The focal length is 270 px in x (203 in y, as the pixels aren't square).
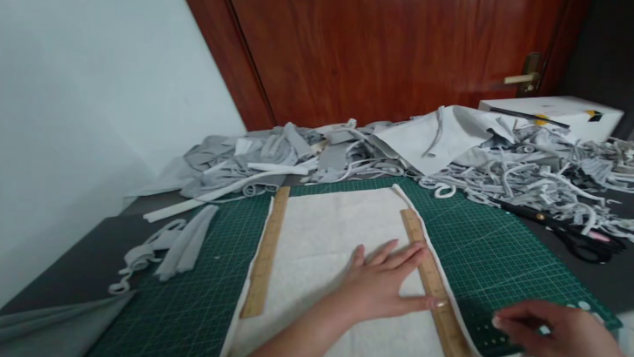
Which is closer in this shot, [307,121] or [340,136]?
[340,136]

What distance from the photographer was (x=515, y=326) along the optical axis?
22.5 cm

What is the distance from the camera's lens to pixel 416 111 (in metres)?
0.873

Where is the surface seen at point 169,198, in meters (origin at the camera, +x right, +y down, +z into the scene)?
(-0.298, 0.055, 0.729)

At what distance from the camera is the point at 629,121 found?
1.736ft

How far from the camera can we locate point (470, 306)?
311 mm

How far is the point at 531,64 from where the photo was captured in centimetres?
70.2

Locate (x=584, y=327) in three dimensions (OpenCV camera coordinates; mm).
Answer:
(207, 161, 173)

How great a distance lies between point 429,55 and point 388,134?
42.1 centimetres

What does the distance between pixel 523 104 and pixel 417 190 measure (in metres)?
0.502

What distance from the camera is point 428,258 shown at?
0.382 meters

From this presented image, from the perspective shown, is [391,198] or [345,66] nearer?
[391,198]

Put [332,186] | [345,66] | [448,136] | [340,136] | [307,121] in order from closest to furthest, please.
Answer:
[448,136]
[332,186]
[340,136]
[345,66]
[307,121]

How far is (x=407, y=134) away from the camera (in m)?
0.574

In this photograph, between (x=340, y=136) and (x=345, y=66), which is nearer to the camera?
(x=340, y=136)

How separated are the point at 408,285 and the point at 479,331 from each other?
0.107 meters

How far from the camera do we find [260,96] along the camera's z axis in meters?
0.862

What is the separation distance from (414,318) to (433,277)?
0.070 metres

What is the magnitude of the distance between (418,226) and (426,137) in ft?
0.860

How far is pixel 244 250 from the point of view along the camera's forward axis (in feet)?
1.616

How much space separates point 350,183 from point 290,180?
0.144m

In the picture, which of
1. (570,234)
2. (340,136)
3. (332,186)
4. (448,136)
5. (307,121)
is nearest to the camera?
(570,234)

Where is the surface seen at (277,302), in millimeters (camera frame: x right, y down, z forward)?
(-43, 207, 388)
